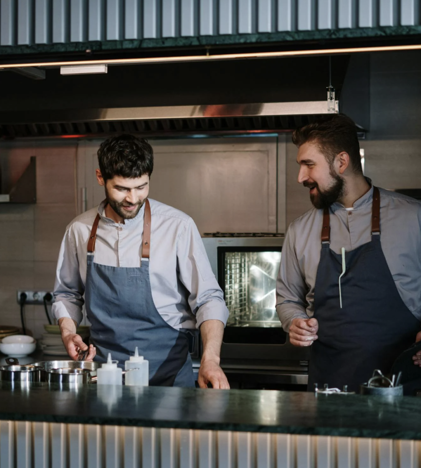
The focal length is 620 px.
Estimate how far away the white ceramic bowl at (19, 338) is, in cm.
374.4
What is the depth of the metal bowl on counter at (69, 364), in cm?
192.0
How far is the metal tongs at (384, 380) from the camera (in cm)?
163.7
